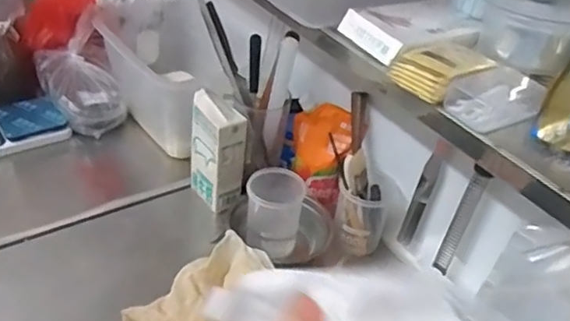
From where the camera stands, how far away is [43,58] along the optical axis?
4.091 feet

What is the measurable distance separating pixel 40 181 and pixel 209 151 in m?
0.399

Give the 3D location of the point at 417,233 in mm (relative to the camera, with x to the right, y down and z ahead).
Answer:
(226, 128, 975)

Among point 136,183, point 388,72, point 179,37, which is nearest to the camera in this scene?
point 388,72

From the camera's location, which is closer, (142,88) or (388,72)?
(388,72)

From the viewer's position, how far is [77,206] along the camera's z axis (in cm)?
119.7

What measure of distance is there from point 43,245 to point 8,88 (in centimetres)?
52.2

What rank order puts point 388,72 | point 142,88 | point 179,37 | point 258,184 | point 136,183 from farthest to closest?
point 179,37 > point 136,183 > point 142,88 > point 258,184 > point 388,72

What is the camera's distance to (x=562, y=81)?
564mm

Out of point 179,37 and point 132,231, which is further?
point 179,37

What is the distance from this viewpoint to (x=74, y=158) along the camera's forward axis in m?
1.195

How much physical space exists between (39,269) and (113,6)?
25.01 inches

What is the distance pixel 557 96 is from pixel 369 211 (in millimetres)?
474

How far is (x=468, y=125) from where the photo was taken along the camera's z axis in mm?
563

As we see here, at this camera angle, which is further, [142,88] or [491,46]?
[142,88]

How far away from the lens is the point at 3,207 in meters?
1.133

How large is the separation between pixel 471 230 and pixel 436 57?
1.275 feet

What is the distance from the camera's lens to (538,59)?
0.611 m

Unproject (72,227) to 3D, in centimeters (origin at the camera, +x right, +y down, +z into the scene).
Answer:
(-38.1, 12.3, 100.4)

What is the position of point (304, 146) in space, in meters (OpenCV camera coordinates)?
(0.034, -0.022, 1.082)

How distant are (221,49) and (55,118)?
0.497 metres

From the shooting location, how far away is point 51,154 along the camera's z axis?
46.75 inches

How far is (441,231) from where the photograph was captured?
0.942 meters
